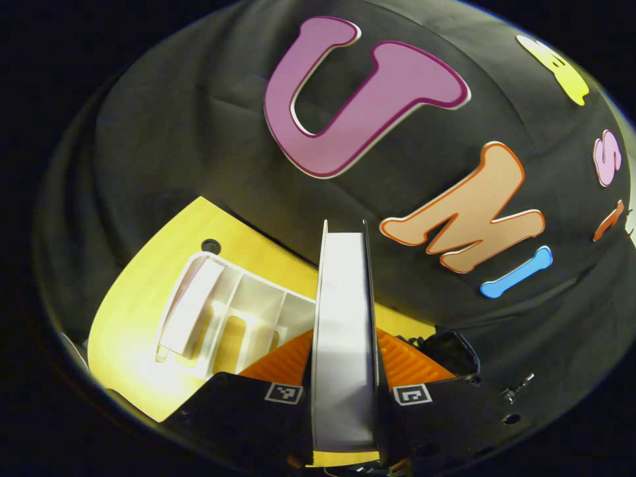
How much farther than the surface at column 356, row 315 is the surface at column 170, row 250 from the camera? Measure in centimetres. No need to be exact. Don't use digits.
Thirty-two centimetres.
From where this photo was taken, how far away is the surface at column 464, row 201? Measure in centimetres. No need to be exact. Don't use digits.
Thirty-three centimetres.
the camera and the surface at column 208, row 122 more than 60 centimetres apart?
No.
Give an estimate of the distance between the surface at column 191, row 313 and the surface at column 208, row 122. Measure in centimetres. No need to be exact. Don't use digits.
Forty-one centimetres.
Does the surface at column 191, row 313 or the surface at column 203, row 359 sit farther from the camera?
The surface at column 203, row 359.
